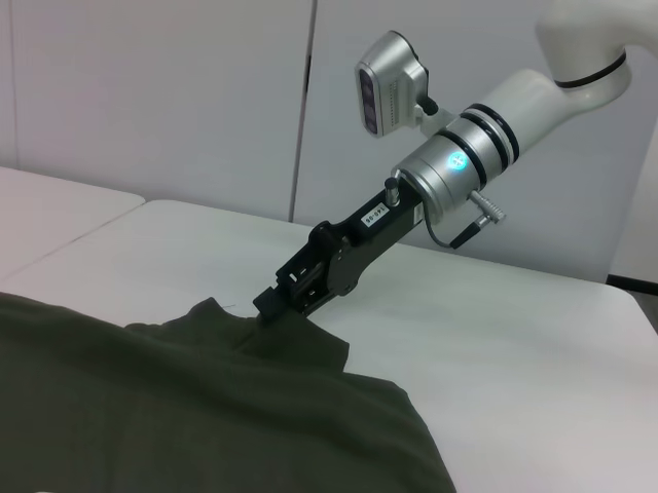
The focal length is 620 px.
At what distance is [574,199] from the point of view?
0.714 metres

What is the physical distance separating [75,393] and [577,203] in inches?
22.12

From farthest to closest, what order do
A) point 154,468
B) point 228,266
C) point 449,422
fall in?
point 228,266, point 449,422, point 154,468

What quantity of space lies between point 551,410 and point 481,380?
0.054m

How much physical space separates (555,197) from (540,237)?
0.050m

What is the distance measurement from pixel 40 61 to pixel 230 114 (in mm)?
263

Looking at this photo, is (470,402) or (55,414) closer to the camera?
(55,414)

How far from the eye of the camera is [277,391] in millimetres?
415

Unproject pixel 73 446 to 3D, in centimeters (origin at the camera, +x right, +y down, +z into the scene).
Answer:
(-14.2, 11.2, 36.1)

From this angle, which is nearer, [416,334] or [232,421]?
[232,421]

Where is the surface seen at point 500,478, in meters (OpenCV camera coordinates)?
(0.108, 0.139, 0.386)

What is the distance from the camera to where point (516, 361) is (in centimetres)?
52.5

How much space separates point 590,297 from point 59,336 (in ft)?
1.712

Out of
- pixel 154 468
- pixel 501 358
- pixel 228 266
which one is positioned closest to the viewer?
pixel 154 468

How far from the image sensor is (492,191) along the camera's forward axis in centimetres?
72.8

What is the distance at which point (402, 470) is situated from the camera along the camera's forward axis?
0.369m

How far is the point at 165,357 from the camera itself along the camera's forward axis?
0.446 m

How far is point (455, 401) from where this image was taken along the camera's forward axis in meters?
0.458

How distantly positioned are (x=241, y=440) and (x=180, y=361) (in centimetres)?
8.8

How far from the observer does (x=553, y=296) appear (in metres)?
0.663

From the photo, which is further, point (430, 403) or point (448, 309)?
point (448, 309)

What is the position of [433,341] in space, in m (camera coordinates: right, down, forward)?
(0.095, 0.078, 0.538)

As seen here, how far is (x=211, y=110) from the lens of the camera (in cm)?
77.4
